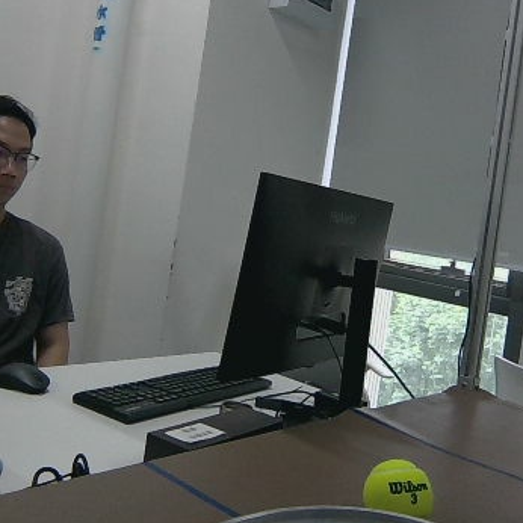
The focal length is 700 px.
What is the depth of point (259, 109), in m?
2.58
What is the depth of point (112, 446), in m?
1.06
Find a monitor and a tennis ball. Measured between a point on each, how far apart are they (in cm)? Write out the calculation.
Monitor: pixel (316, 238), depth ≈ 117.2 cm
Tennis ball: pixel (398, 487), depth ≈ 67.6 cm
Offset across the image ≈ 23.2 cm
Depth offset = 117.2 − 67.6 = 49.6 cm
Straight-line distance = √(offset across the image² + depth offset²) = √(23.2² + 49.6²) = 54.8 cm
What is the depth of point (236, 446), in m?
0.85
